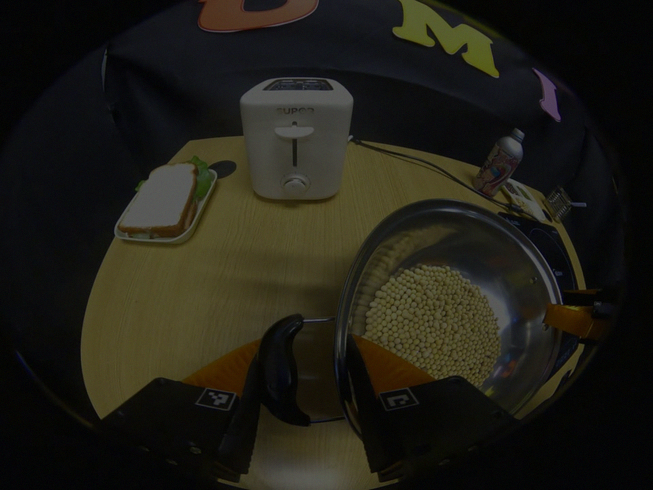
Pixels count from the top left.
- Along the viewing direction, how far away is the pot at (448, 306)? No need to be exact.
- 198 millimetres
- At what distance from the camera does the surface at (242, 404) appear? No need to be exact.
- 59 millimetres
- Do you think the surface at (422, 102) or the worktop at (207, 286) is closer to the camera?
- The worktop at (207, 286)
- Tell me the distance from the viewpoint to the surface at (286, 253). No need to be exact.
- 231 millimetres
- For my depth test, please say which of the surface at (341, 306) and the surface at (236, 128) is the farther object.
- The surface at (236, 128)
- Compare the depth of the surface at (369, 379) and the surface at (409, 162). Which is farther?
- The surface at (409, 162)
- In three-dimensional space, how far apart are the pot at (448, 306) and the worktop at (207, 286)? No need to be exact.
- 254 millimetres
